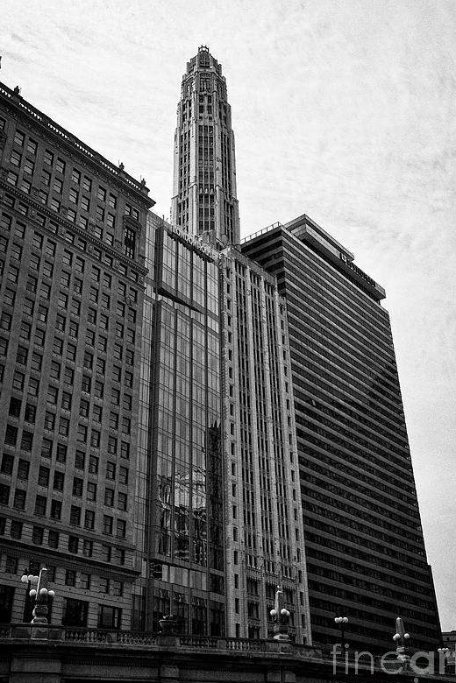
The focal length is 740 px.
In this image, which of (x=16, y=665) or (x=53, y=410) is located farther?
(x=53, y=410)

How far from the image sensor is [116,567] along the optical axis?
258 ft

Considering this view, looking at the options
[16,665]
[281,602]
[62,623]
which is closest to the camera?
[16,665]

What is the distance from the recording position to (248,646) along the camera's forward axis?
49.7m

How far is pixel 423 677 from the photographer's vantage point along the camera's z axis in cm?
5786

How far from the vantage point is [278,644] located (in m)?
48.1

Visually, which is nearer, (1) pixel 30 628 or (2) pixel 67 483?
(1) pixel 30 628

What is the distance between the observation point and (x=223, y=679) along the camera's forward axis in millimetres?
45762

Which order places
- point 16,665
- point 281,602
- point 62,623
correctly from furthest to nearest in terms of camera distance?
point 62,623
point 281,602
point 16,665

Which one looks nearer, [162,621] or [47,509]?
[162,621]

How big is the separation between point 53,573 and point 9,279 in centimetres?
3112

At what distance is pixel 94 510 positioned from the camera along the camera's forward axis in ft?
261

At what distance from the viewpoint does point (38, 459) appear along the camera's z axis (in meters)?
75.6

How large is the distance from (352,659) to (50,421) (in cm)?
4067

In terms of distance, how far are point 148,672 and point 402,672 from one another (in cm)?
2237

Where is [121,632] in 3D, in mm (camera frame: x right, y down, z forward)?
(-6385, 17480, 44289)

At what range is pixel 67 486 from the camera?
77.5 metres

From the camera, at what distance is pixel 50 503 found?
74956 mm

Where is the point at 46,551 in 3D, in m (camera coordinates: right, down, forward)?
(-17.64, 20.47, 71.97)

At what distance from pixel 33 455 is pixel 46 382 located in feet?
27.8

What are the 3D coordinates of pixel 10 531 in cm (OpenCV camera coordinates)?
(-2061, 1803, 7015)

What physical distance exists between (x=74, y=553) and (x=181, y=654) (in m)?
32.7

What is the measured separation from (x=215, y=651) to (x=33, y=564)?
101 ft
